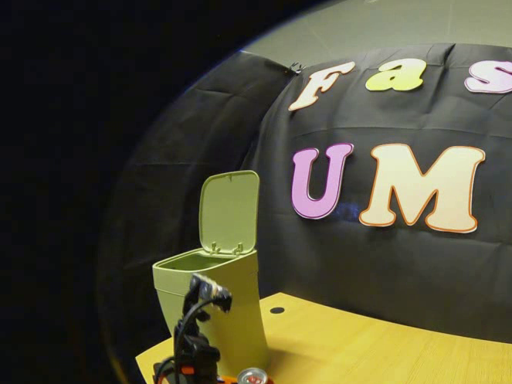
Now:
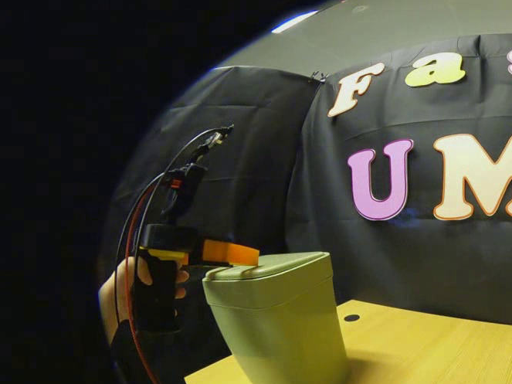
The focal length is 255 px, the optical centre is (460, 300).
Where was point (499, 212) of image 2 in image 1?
[419, 223]
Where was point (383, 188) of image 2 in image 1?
[319, 188]
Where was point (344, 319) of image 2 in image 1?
[269, 311]
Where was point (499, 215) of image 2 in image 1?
[418, 226]
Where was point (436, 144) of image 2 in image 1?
[374, 151]
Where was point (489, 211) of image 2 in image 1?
[409, 220]
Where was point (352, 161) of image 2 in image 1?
[297, 158]
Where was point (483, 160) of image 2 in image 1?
[413, 171]
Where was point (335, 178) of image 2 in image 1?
[279, 173]
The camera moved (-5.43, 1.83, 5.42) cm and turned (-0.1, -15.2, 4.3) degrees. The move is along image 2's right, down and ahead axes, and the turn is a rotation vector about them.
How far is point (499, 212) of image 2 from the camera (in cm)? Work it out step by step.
Match in image 1: (419, 223)
Lens distortion: too large to triangulate
Depth: about 62.8 cm
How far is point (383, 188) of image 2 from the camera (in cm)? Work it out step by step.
Match in image 1: (319, 188)
Lens distortion: too large to triangulate
Depth: about 71.5 cm
